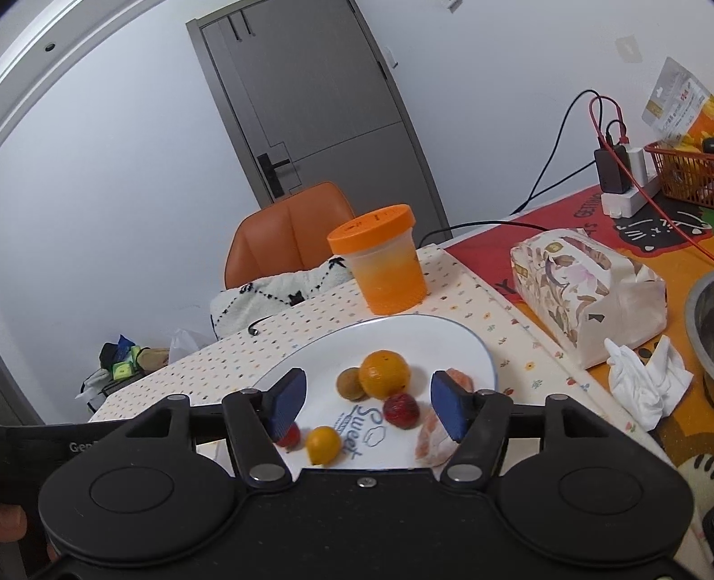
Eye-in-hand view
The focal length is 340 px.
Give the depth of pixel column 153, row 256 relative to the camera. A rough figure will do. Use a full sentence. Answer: From the viewpoint of this photo, pixel column 153, row 256 is 160 cm away.
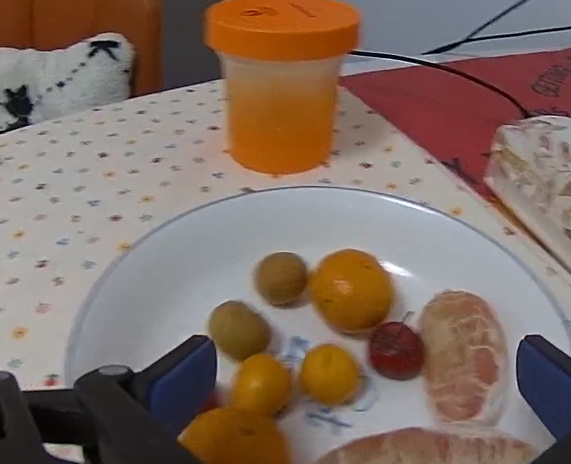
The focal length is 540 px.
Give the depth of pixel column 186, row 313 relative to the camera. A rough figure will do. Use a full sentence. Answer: From the viewpoint of this photo, pixel column 186, row 313 is 25 cm away.
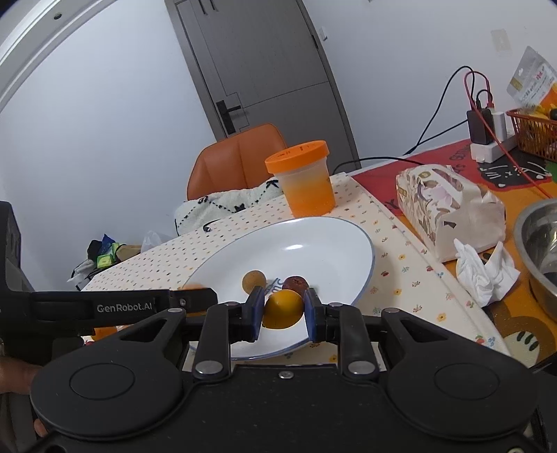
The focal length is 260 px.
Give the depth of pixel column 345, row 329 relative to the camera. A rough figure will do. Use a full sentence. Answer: From the viewpoint of this photo, pixel column 345, row 329 is 8 cm away.
